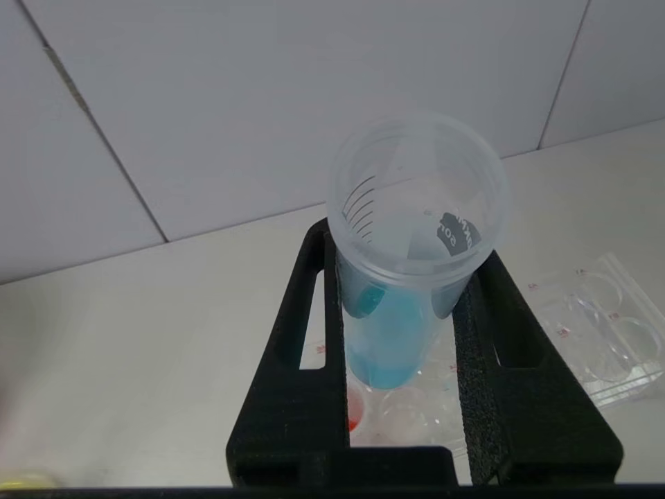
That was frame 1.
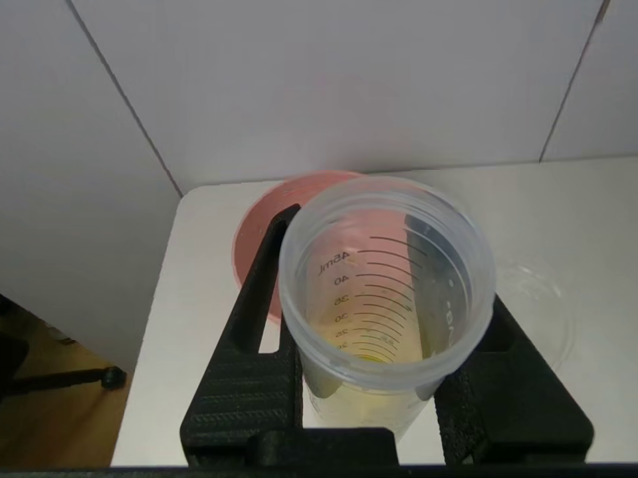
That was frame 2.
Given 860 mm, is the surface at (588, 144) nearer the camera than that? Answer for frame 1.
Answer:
Yes.
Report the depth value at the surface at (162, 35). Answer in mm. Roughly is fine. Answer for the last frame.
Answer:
Approx. 339 mm.
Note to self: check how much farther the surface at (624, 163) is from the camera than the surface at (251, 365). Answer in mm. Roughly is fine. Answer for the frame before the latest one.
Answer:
Approx. 96 mm.
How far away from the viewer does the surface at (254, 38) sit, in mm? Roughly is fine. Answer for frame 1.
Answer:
Approx. 314 mm.
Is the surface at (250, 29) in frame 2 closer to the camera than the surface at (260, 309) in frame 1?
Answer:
Yes.
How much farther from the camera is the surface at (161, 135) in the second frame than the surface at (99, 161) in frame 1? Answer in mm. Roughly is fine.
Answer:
72 mm.
